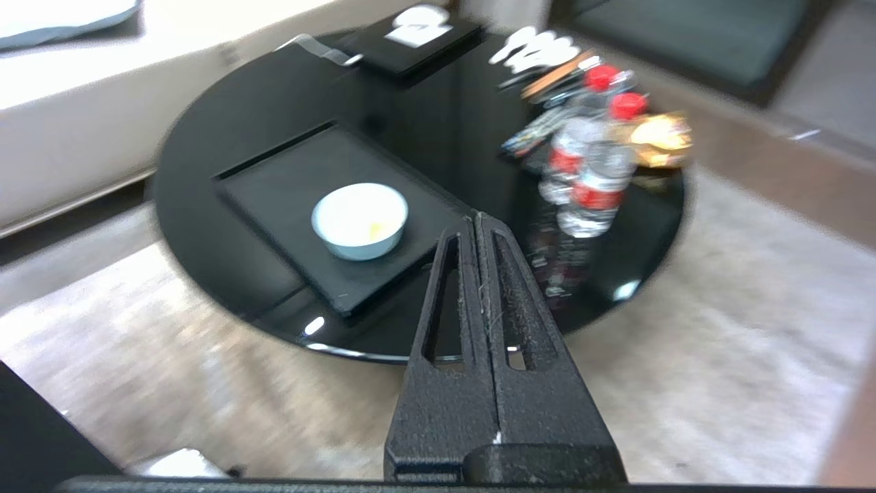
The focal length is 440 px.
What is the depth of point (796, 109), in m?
1.67
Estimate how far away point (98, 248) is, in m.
1.18
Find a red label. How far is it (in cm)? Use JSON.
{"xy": [594, 199], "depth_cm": 58.9}
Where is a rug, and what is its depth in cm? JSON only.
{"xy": [722, 363], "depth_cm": 97.8}
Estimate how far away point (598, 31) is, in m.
2.01
